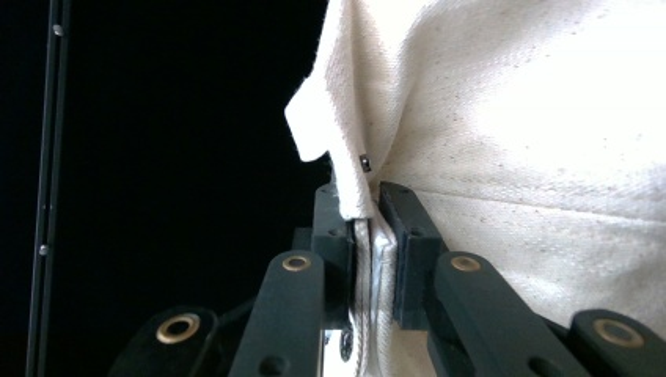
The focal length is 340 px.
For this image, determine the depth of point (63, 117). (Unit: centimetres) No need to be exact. Roughly 83 centimeters.
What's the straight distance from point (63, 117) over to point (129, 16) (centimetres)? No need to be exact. The distance is about 30 centimeters.
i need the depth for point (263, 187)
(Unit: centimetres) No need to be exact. I'd estimate 104 centimeters.
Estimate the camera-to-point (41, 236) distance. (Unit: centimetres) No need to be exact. Looks like 84 centimeters.
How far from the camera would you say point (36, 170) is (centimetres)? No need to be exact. Looks like 82 centimeters.
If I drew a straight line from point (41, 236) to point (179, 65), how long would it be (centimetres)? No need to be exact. Close to 56 centimeters.
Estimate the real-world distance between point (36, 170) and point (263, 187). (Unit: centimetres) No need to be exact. About 55 centimeters.
